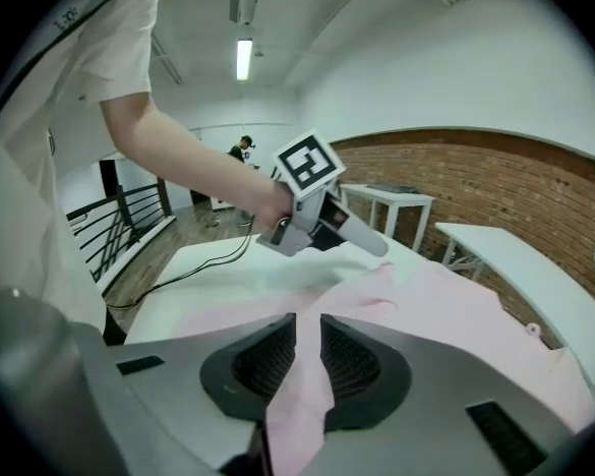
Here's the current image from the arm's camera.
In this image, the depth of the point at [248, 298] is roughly twenty-four centimetres.
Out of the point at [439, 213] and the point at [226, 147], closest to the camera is the point at [439, 213].
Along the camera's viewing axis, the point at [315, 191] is seventeen centimetres out.
